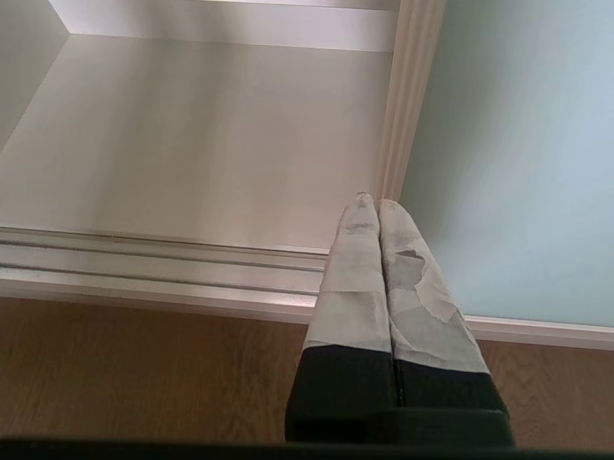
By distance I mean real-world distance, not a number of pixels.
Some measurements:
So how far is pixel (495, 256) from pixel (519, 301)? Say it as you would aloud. Thirteen centimetres
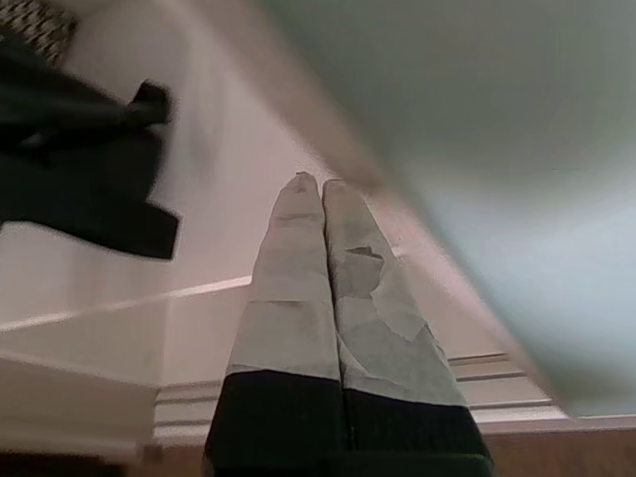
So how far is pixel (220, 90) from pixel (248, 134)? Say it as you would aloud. Eight centimetres
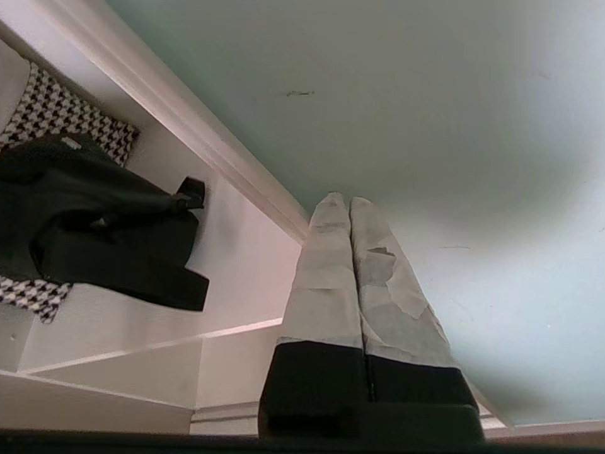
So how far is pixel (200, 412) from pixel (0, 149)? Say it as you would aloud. Seventy-one centimetres
